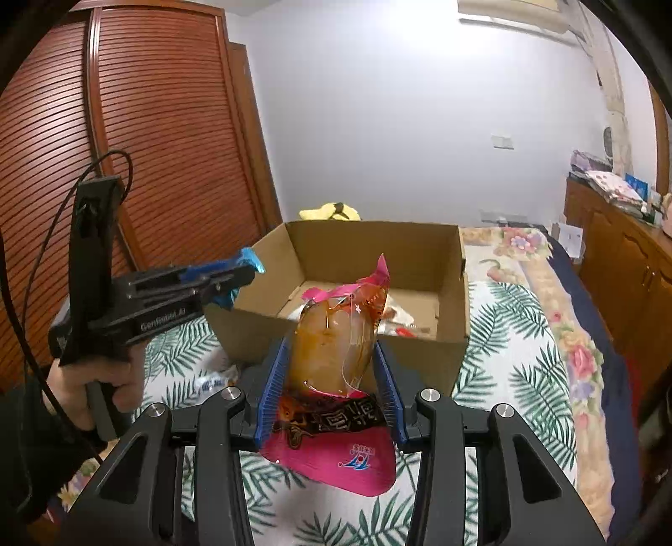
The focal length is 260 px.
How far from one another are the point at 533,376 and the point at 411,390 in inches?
11.51

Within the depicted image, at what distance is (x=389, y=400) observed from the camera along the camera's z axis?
3.24 inches

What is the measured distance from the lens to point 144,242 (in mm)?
709

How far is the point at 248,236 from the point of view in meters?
1.235

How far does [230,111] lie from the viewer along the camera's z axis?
38.71 inches

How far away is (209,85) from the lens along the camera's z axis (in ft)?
2.709

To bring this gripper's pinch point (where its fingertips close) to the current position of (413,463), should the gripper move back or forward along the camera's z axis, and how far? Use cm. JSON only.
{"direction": "forward", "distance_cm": 6.9}

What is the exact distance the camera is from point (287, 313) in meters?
0.438

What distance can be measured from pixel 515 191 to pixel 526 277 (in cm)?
122.0

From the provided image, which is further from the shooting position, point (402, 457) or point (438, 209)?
point (438, 209)

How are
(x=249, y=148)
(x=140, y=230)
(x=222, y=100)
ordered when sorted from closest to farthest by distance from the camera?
1. (x=140, y=230)
2. (x=222, y=100)
3. (x=249, y=148)

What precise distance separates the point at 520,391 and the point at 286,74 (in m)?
2.382

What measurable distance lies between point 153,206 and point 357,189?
165.5 centimetres

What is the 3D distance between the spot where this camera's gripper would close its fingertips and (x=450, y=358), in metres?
0.117

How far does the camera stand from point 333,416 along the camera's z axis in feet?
0.326

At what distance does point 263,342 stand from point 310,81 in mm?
2128

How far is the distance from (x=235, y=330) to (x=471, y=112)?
2000 millimetres

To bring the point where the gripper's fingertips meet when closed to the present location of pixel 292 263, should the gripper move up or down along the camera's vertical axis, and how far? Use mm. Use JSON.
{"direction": "up", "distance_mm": 64}

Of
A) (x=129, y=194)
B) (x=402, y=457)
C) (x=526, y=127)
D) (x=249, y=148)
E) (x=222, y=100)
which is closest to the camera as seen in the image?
(x=402, y=457)

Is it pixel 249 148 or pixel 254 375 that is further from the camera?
pixel 249 148

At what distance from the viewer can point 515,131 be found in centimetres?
129.1

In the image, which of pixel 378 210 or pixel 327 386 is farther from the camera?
pixel 378 210

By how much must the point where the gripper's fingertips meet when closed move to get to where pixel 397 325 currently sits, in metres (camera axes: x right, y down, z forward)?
(0.097, 0.032, 0.231)

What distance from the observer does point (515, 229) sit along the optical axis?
1045mm

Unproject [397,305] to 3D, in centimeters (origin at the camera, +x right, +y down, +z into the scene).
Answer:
(10.7, 4.3, 39.2)

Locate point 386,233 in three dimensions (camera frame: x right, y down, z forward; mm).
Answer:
(91, -71, 401)

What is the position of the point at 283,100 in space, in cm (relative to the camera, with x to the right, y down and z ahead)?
(-38.7, -150.7, 178.5)
